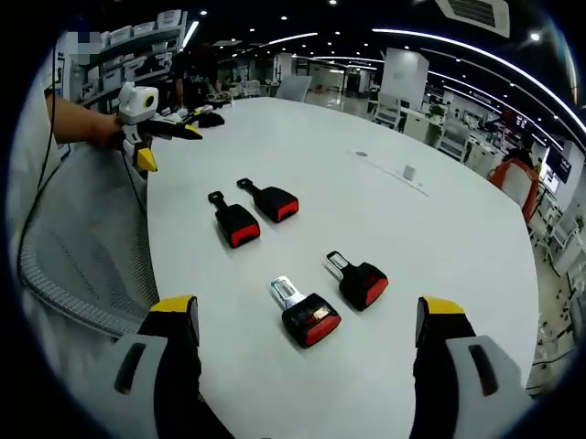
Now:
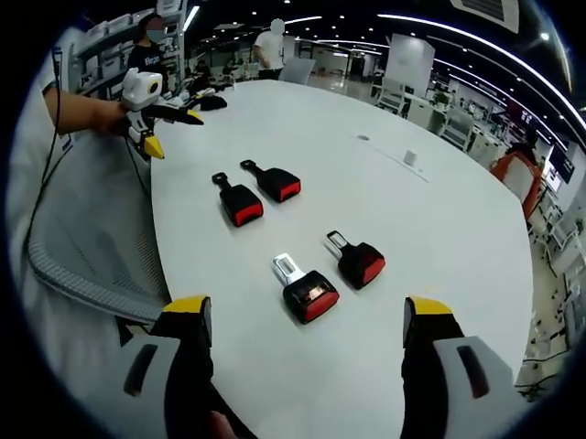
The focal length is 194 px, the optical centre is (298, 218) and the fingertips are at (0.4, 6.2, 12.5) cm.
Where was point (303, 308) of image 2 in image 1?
[304, 332]
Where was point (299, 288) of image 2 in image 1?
[299, 312]
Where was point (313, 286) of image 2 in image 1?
[313, 310]
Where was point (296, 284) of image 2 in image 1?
[295, 308]
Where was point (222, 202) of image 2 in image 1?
[218, 222]
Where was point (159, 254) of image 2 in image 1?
[154, 273]
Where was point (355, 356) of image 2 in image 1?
[360, 377]
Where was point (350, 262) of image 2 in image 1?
[351, 283]
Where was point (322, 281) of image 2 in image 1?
[323, 304]
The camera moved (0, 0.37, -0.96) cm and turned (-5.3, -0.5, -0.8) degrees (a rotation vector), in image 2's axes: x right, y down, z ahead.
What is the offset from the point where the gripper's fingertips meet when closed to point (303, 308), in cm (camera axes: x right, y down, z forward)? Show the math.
In image 1: (304, 332)
Lens distortion: too large to triangulate
Depth: about 19.1 cm
Right of the camera: about 0.5 cm
Down from the camera: about 9.6 cm
Offset = (right, down, depth) - fingertips = (0.5, 9.6, 19.1) - (0.4, 6.2, 12.5) = (0.1, 3.4, 6.6) cm
Between the fingers? no
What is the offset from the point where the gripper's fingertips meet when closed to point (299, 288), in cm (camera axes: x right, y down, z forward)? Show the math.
In image 1: (299, 312)
Lens distortion: small
Without the rotation = (299, 312) rotated by (5.3, 0.5, 0.8) degrees = (299, 291)
Parallax in y = 291 - 288 = 3 px, too small to triangulate
Depth: about 20.6 cm
Right of the camera: about 0.1 cm
Down from the camera: about 7.8 cm
Offset = (right, down, depth) - fingertips = (0.1, 7.8, 20.6) - (0.4, 6.2, 12.5) = (-0.3, 1.6, 8.1) cm
Between the fingers? no
